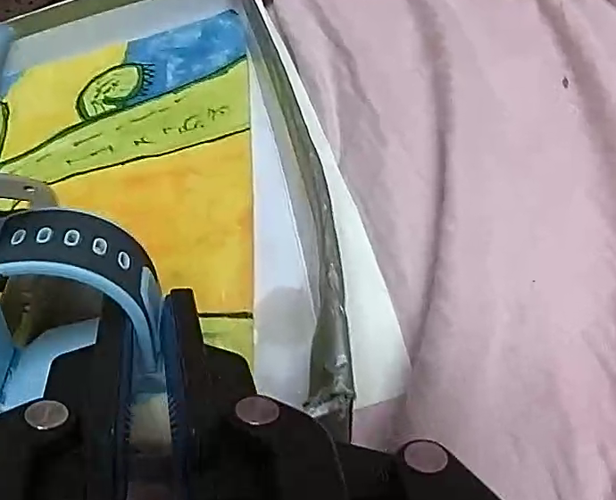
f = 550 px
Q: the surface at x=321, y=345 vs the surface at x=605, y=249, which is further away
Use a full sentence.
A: Depth comparison of the surface at x=321, y=345 and the surface at x=605, y=249: the farther is the surface at x=605, y=249.
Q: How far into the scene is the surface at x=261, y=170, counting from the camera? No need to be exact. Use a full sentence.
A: Judging by eye, the surface at x=261, y=170 is 20 centimetres from the camera.
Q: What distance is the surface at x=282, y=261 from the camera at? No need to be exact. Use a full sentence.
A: The surface at x=282, y=261 is at a depth of 18 centimetres.
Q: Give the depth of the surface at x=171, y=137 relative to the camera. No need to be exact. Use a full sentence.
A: From the viewpoint of this photo, the surface at x=171, y=137 is 22 centimetres away.
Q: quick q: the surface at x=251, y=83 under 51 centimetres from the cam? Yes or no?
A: yes
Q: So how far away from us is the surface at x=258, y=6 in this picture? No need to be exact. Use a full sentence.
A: The surface at x=258, y=6 is at a depth of 22 centimetres.
